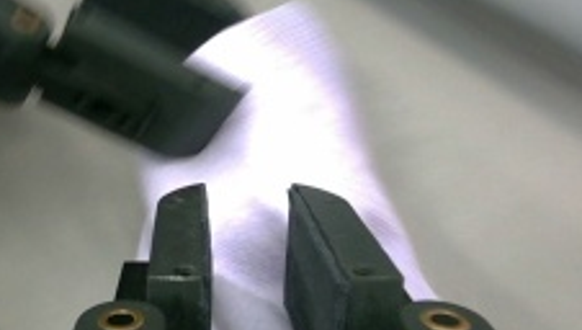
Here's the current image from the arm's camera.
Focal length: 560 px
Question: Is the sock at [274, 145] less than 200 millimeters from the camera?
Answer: yes

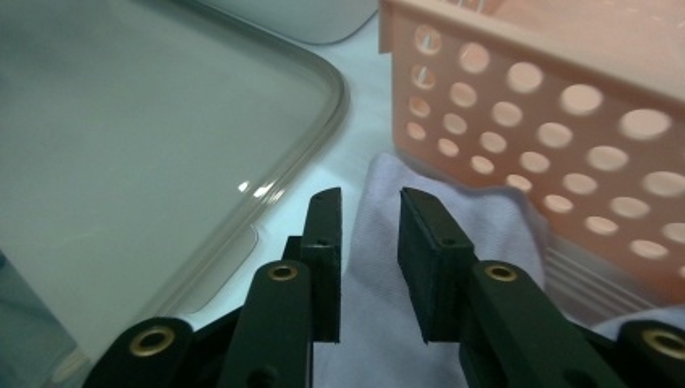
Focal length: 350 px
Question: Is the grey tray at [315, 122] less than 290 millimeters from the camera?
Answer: yes

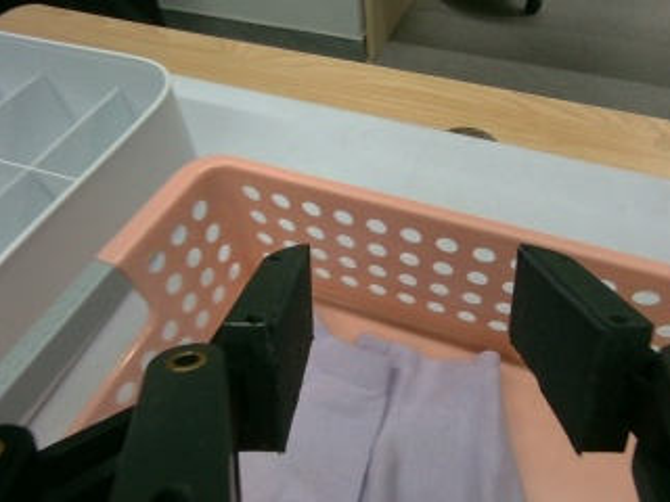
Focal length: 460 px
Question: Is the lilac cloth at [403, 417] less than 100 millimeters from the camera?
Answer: no

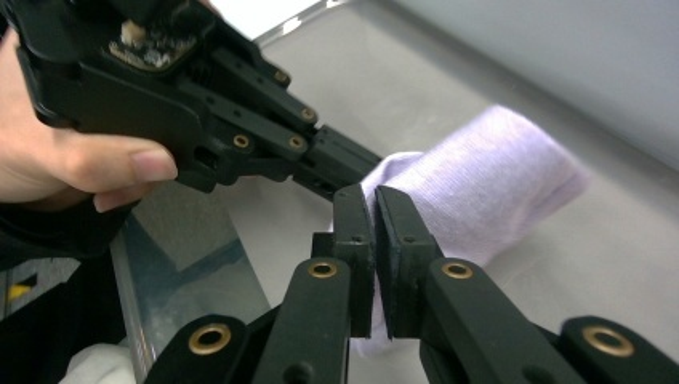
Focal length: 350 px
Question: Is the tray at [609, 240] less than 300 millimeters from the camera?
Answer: yes

